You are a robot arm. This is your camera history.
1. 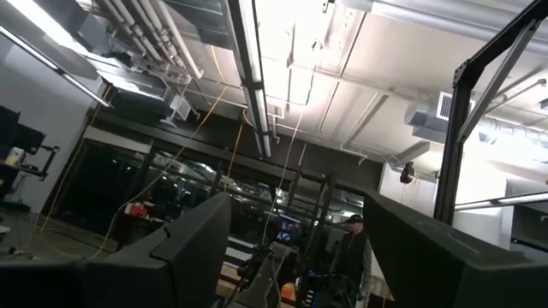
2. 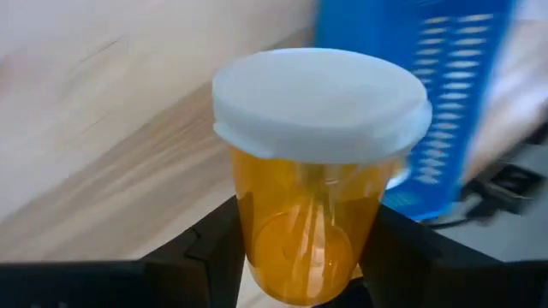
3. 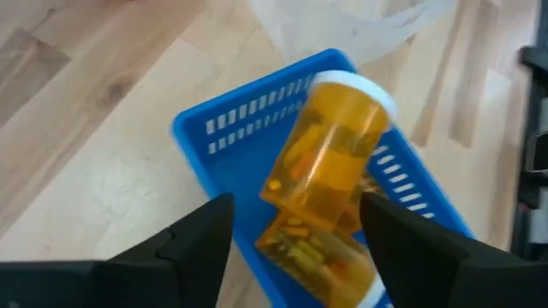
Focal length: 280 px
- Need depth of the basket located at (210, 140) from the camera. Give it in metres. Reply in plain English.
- The camera is separated from the basket located at (210, 140) by 0.17 m.
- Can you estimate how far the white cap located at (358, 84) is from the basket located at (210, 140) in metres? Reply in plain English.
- Going straight from the basket located at (210, 140) to the white cap located at (358, 84) covers 0.09 m.
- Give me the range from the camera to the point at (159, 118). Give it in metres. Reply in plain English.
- In camera coordinates, the point at (159, 118) has a depth of 0.20 m.
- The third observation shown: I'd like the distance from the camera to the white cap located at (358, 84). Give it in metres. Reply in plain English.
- The white cap located at (358, 84) lies at roughly 0.14 m from the camera.
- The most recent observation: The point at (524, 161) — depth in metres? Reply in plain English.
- Measured from the camera, the point at (524, 161) is 0.26 m away.
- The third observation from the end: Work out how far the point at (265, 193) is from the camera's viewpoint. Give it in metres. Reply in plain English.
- The camera is separated from the point at (265, 193) by 4.97 m.
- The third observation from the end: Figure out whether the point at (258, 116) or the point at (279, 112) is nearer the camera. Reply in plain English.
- From the camera's viewpoint, the closer of the point at (279, 112) and the point at (258, 116) is the point at (258, 116).
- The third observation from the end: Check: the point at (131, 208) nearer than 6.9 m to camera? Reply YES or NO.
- YES
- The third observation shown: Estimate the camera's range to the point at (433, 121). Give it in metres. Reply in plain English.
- The camera is separated from the point at (433, 121) by 0.27 m.
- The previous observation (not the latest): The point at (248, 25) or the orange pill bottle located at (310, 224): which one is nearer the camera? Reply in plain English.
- Of the orange pill bottle located at (310, 224) and the point at (248, 25), the one nearer the lens is the orange pill bottle located at (310, 224).
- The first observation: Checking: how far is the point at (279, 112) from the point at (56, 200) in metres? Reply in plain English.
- The actual distance between the point at (279, 112) and the point at (56, 200) is close to 4.37 m.
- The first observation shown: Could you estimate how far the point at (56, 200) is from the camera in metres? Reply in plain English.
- The depth of the point at (56, 200) is 4.99 m.
